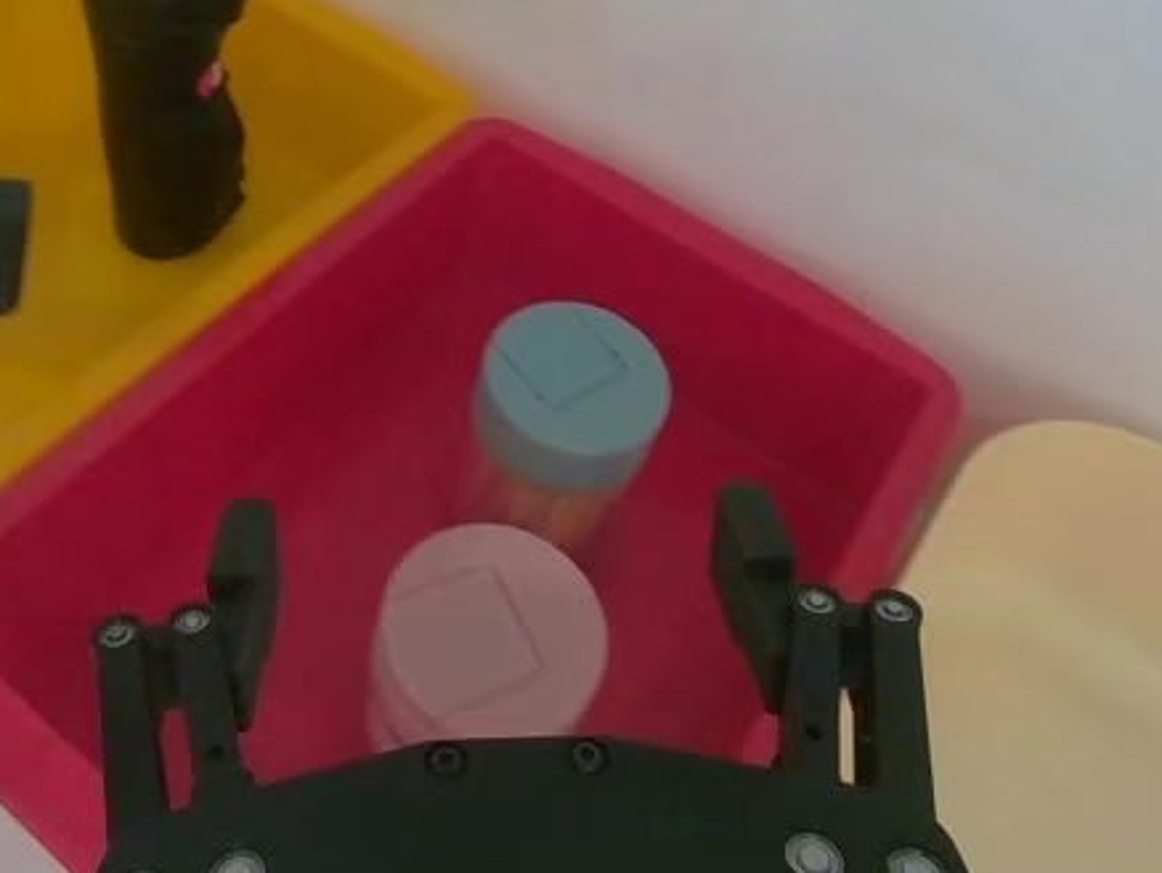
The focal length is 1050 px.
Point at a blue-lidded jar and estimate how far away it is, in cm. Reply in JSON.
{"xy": [571, 402], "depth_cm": 27.0}
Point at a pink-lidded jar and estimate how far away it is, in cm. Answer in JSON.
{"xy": [492, 640], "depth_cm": 23.1}
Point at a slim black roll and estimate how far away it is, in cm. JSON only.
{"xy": [157, 22], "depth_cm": 31.3}
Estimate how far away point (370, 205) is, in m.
0.35
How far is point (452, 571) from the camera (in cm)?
24.2
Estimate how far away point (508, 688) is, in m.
0.23
